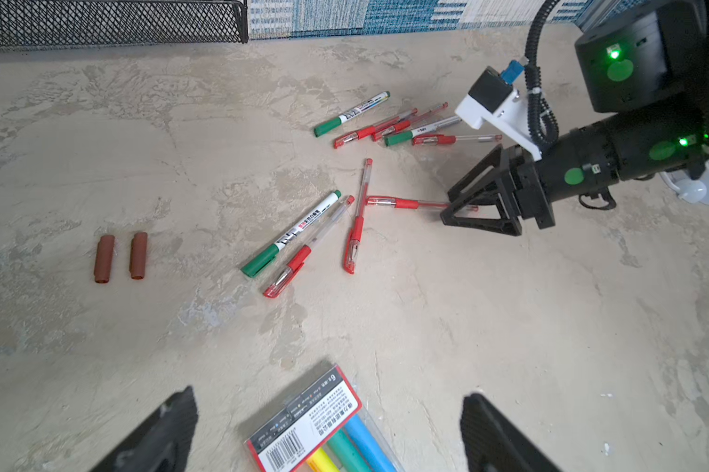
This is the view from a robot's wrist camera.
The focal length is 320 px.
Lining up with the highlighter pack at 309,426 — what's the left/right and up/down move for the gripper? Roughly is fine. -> 1 cm left and 16 cm down
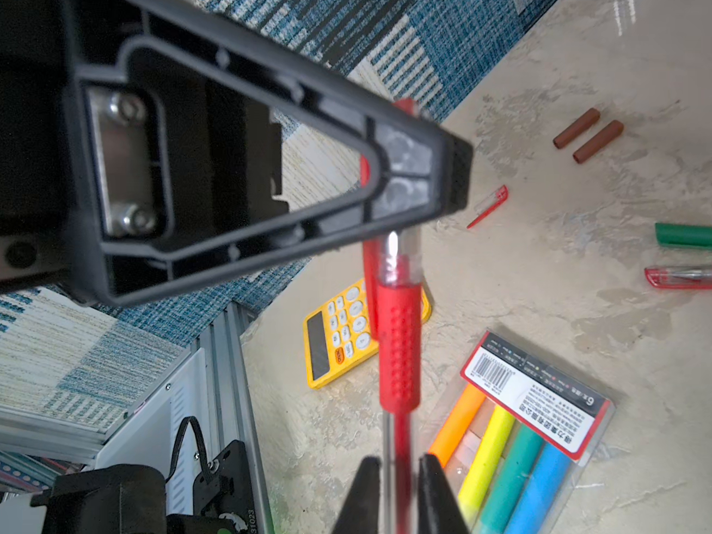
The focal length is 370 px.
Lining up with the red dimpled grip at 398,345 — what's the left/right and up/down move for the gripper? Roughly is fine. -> 0 cm right and 3 cm up
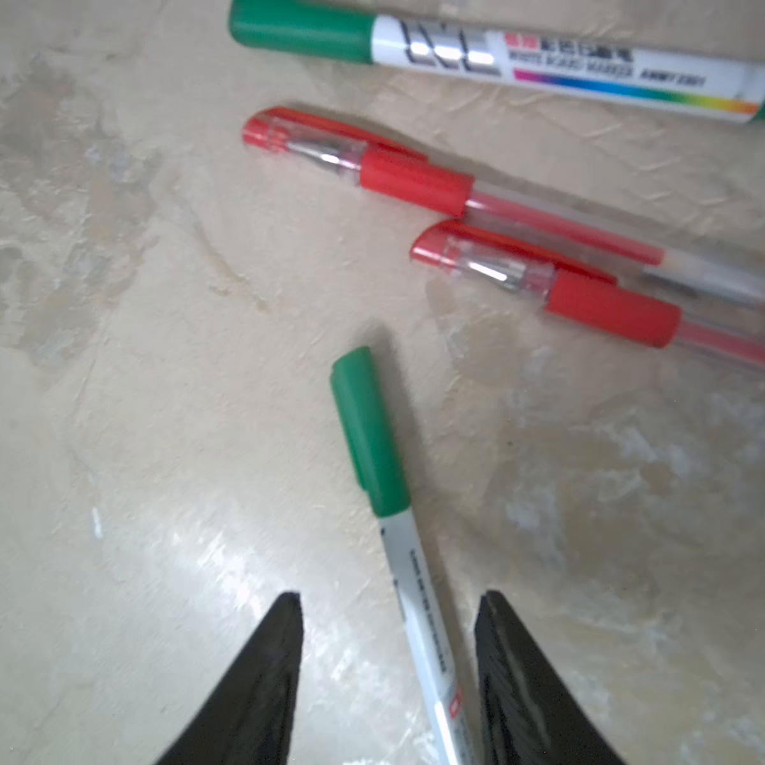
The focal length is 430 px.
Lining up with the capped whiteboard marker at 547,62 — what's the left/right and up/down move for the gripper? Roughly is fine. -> 4 cm right and 10 cm up
